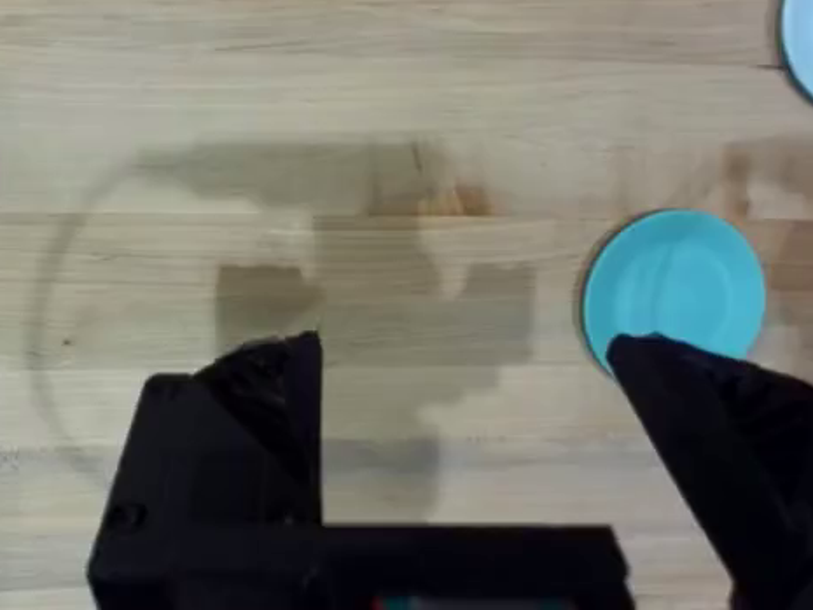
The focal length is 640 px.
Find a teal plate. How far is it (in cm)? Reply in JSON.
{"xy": [674, 287], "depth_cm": 39.3}
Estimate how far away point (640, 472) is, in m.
0.412
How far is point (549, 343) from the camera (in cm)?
39.6
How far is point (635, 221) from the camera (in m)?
0.390
